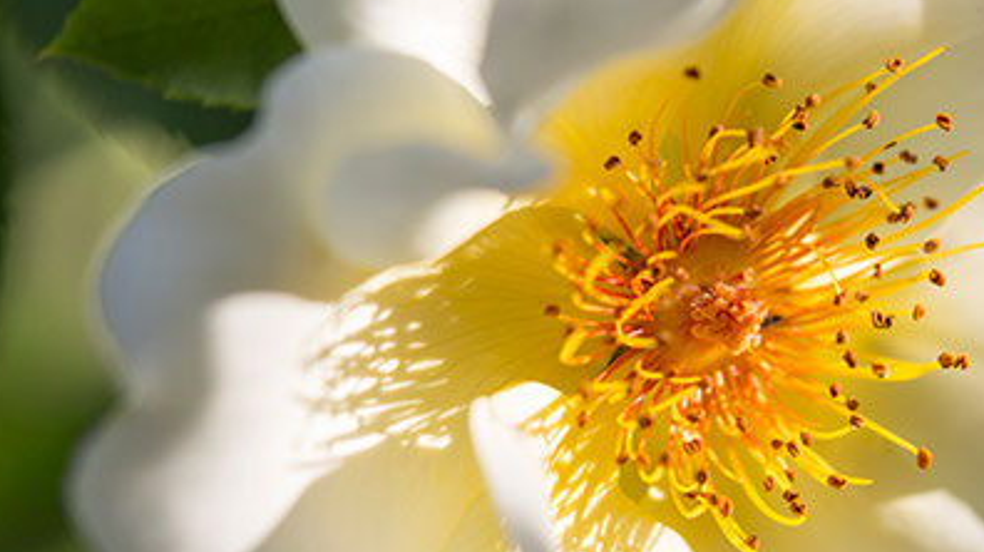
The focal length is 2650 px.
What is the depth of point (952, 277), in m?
0.15
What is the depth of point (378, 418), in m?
0.14
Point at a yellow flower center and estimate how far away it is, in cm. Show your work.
Pixel: (741, 302)
Edges: (582, 515), (895, 58)
Size in pixels = √((895 - 582)² + (515 - 58)²) = 554 px
Real size ≈ 3.1 cm
Depth = focal length × real size / size in pixels = 2650 × 3.1 / 554 = 14.8 cm
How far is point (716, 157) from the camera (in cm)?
14.9
